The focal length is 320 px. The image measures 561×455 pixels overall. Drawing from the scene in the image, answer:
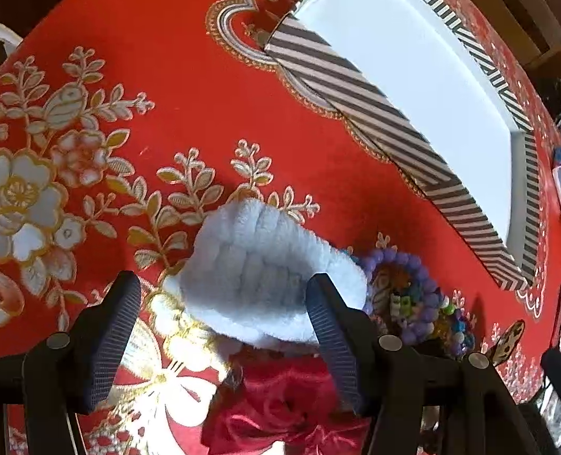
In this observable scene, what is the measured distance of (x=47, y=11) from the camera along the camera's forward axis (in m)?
0.36

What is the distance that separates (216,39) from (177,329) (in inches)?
6.24

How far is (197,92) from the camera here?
0.503 ft

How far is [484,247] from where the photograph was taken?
0.774 feet

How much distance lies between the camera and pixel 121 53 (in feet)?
0.45

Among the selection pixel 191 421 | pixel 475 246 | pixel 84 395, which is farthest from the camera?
pixel 475 246

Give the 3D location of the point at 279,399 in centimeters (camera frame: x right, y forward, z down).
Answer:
(0.2, 12.6, 7.4)

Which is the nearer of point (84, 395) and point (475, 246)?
point (84, 395)

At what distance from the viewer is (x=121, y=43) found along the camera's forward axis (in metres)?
0.14

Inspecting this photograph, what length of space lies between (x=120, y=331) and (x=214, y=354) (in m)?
0.06

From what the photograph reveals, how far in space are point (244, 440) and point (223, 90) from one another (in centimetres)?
18.0

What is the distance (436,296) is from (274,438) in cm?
12.0

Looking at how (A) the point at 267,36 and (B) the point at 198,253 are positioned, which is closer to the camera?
(B) the point at 198,253

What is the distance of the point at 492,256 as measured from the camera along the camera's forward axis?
0.24 m

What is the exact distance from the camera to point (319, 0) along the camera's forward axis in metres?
0.21

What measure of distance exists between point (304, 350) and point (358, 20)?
0.24 m

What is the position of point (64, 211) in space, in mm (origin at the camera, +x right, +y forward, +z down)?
(-92, 117, -6)

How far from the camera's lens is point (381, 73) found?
0.22m

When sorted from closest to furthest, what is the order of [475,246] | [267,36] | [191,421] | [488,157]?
[191,421], [267,36], [475,246], [488,157]

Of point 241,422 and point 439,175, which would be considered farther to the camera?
point 439,175

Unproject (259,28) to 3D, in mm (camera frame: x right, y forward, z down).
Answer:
(-9, 178, -126)

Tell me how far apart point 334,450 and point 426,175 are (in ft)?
0.59

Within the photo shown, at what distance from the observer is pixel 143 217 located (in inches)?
5.30
